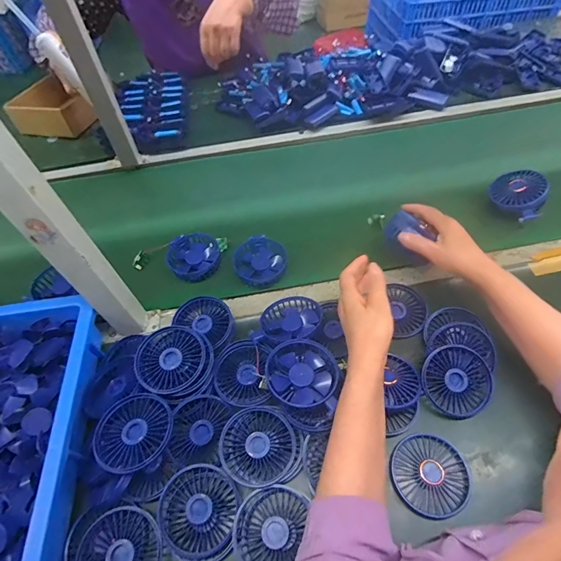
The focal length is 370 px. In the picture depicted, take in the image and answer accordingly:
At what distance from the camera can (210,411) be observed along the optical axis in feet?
1.509

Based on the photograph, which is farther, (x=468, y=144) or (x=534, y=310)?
(x=468, y=144)

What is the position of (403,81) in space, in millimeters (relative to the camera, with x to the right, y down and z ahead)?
(295, -475, 876)

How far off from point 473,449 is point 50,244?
537 millimetres

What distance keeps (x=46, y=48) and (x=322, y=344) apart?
781mm

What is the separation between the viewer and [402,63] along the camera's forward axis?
0.872 m

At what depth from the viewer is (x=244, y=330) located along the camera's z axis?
528 mm

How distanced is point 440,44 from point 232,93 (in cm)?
53.0

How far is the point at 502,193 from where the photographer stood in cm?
62.9

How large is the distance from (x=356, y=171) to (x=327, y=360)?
0.535 m

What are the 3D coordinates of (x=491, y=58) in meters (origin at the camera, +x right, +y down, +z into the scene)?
(0.510, -0.535, 0.881)

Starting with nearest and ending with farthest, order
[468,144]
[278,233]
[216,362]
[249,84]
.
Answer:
[216,362], [278,233], [468,144], [249,84]

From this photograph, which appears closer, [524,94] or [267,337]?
[267,337]

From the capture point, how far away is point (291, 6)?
2.524ft

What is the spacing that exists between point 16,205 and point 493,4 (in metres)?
1.669

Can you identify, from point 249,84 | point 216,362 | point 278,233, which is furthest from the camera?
point 249,84

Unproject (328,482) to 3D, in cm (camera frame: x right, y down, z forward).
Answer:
(4.8, 20.3, 36.5)

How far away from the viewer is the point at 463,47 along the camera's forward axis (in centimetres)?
89.2

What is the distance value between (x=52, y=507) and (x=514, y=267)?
694mm

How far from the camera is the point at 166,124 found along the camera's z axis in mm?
832

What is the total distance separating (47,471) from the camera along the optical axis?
386mm

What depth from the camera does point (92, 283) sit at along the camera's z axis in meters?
0.452

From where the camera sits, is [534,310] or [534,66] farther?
[534,66]
